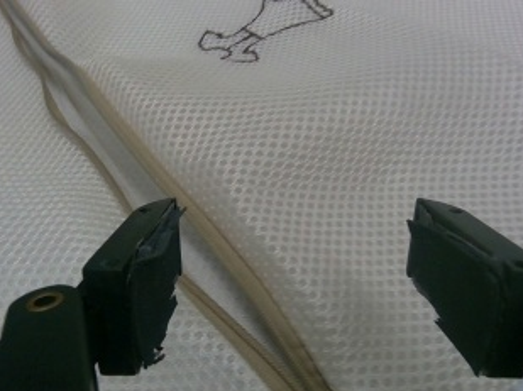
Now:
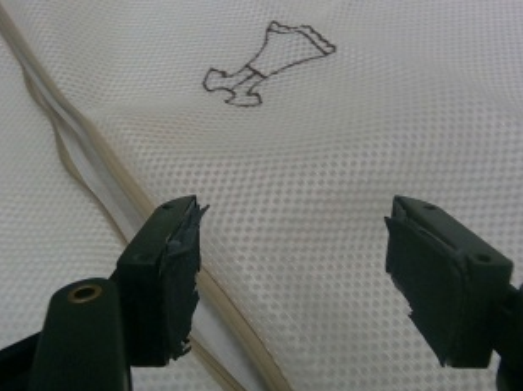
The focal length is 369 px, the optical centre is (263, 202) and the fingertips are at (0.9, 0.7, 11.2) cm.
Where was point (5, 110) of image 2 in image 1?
out of view
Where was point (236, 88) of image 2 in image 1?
[232, 47]
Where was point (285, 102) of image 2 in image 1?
[282, 58]
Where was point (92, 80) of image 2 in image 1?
[84, 35]
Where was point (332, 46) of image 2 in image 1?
[329, 10]
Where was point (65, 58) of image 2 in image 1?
[56, 14]
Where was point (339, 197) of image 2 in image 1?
[339, 139]
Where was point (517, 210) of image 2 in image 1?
[521, 154]
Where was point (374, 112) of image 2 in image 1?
[374, 67]
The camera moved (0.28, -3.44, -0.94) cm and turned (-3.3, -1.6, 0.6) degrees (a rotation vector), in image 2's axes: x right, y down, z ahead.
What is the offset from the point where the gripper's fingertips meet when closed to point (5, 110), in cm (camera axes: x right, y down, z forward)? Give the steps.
In image 1: out of view, so can't triangulate
Depth ~ 21.6 cm
Right of the camera = (x - centre x) * depth / focal length = (5 - 263) * 21.6 / 369 = -15.1 cm
Down from the camera = (y - centre y) * depth / focal length = (110 - 202) * 21.6 / 369 = -5.4 cm
From the fingertips = (right, down, depth) - fingertips = (-15.1, -5.4, 21.6) - (0.9, 0.7, 11.2) = (-16.0, -6.1, 10.4) cm
Between the fingers? no
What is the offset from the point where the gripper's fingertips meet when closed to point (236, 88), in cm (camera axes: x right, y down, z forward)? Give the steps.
In image 1: (232, 47)
Lens distortion: small
Without the rotation = (232, 47) rotated by (3.3, 1.6, -0.6) degrees = (240, 22)
Disparity in y = 22 - 88 = -66 px
Pixels from centre = 22 - 202 = -180 px
Depth = (focal length * move down - pixels from centre * move ahead) / disparity = (369 * (-3.44) - (-180) * (-0.94)) / (-66) = (-1269.36 - 169.2) / (-66) = -1438.56 / (-66) = 21.8 cm
Right of the camera = (x - centre x) * depth / focal length = (236 - 263) * 21.8 / 369 = -1.6 cm
Down from the camera = (y - centre y) * depth / focal length = (88 - 202) * 21.8 / 369 = -6.7 cm
From the fingertips = (right, down, depth) - fingertips = (-1.6, -6.7, 21.8) - (0.9, 0.7, 11.2) = (-2.5, -7.4, 10.6) cm
Between the fingers? no
